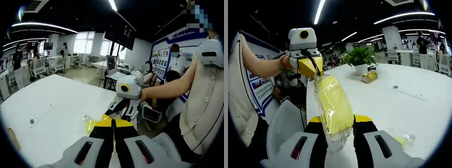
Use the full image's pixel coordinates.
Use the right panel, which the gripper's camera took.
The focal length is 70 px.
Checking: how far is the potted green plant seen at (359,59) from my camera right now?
0.707 m

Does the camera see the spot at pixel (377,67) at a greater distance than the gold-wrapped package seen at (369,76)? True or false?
true

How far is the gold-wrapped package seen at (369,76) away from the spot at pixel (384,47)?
5.020 m

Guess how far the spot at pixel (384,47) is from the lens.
4.031 m

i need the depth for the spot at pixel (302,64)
0.112 m

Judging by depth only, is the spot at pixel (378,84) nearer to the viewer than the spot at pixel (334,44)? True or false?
true

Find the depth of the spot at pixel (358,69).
0.770 m

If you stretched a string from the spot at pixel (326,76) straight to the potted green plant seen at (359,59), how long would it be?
0.671 m

